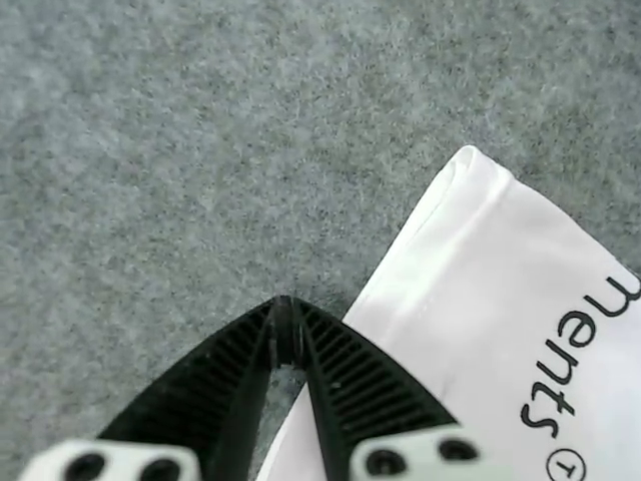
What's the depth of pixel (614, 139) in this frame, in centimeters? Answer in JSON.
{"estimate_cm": 15.8}

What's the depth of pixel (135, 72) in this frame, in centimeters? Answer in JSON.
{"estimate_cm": 14.5}

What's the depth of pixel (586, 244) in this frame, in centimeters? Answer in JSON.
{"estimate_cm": 14.1}

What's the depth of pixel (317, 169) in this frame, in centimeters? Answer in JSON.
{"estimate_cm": 14.7}

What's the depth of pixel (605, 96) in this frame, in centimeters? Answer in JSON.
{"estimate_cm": 15.9}

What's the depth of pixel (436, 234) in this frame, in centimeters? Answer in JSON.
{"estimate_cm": 13.9}

